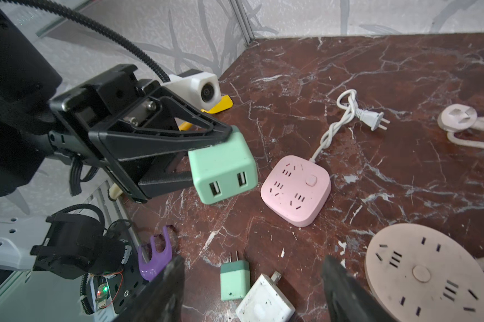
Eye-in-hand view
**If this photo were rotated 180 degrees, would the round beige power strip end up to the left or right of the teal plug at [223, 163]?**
Left.

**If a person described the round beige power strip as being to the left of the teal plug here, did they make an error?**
Yes.

